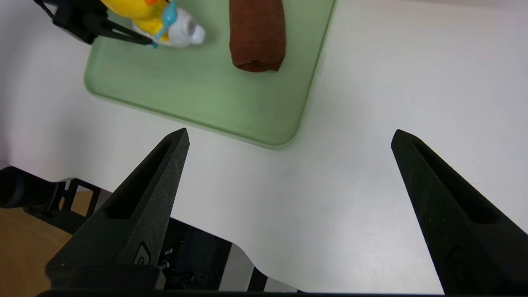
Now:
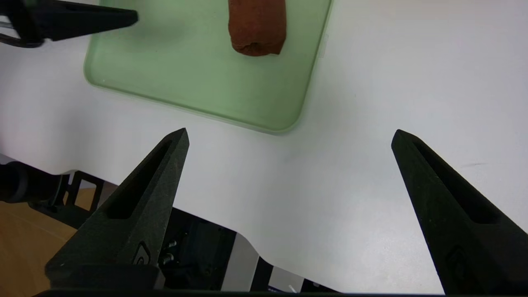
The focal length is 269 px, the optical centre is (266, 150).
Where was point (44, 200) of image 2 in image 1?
[39, 205]
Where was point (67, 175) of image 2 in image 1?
[64, 183]
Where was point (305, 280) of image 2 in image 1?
[298, 291]
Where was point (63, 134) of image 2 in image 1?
[62, 141]
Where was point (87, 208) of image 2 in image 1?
[83, 213]
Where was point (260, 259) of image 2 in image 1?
[254, 270]
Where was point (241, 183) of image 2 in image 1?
[239, 196]
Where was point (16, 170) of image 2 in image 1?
[13, 177]
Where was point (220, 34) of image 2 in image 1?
[221, 48]
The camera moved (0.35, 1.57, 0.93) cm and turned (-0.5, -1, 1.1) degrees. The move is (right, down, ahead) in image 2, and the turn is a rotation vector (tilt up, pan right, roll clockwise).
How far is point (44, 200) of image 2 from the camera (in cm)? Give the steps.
Match in image 1: (39, 205)
Lens distortion: small
With the camera's turn undone = (39, 205) rotated by (0.5, 1, -1.1) degrees = (48, 206)
Shift in y = 206 − 200 = 6 px, too small to triangulate
Depth ≈ 59.2 cm
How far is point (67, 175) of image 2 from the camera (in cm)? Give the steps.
Match in image 1: (64, 183)
Lens distortion: small
With the camera's turn undone = (64, 183) rotated by (0.5, 1, -1.1) degrees = (72, 184)
Shift in y = 184 − 175 = 9 px, too small to triangulate
Depth ≈ 60.1 cm
